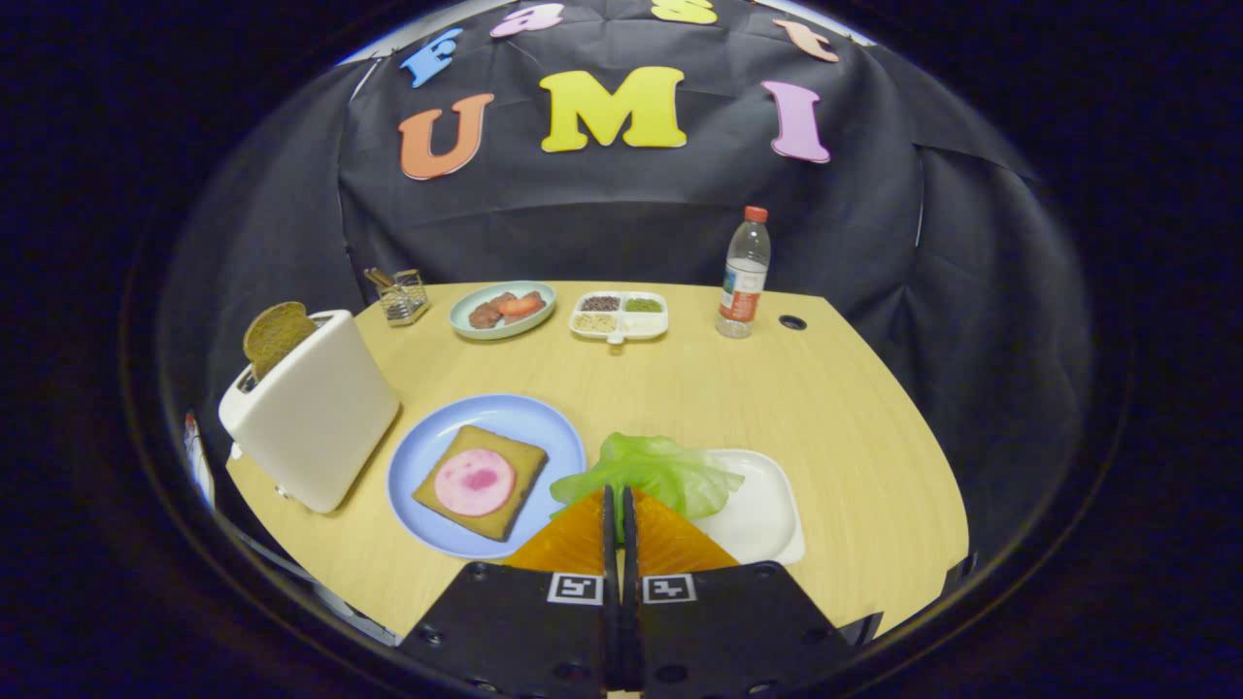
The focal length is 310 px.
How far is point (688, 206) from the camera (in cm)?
66.5
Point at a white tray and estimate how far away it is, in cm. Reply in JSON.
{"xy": [760, 515], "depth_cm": 21.7}
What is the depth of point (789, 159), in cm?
54.4
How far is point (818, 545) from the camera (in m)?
0.185
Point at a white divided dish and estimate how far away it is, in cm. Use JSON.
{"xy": [620, 316], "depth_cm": 52.0}
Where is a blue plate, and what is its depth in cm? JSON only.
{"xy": [442, 442], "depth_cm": 28.3}
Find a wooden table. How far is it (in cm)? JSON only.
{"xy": [777, 398], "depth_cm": 36.7}
